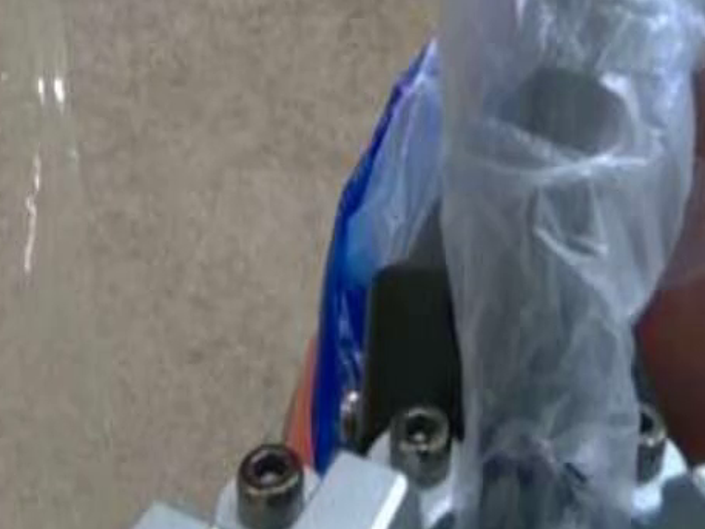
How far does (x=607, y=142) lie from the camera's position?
0.316 feet

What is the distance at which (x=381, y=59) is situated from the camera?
592 millimetres

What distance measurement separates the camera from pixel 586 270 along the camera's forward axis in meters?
0.094

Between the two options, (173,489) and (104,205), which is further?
(104,205)

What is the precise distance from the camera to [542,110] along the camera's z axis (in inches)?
3.87

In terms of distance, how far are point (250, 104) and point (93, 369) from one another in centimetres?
18.0

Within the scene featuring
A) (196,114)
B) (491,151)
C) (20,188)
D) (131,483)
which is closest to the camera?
(491,151)

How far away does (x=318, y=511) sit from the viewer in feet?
0.275

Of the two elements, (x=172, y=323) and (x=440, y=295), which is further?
(x=172, y=323)

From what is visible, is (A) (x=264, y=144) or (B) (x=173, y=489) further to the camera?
(A) (x=264, y=144)

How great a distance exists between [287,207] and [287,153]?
0.110 feet

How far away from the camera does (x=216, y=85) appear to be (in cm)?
55.0

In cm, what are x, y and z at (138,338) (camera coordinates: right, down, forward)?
(-13.1, 3.4, 47.4)

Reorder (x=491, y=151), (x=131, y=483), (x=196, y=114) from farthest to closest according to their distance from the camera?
1. (x=196, y=114)
2. (x=131, y=483)
3. (x=491, y=151)

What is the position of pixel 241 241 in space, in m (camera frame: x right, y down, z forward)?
(-0.073, -0.012, 0.511)

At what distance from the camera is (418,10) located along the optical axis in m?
0.617

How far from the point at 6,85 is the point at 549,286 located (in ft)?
1.636

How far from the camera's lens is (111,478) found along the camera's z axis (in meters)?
0.442

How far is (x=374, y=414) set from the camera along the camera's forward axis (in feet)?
0.356

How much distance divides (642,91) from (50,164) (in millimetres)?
468

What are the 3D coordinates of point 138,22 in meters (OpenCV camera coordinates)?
(-0.154, -0.131, 0.554)

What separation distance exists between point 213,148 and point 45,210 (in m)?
0.111
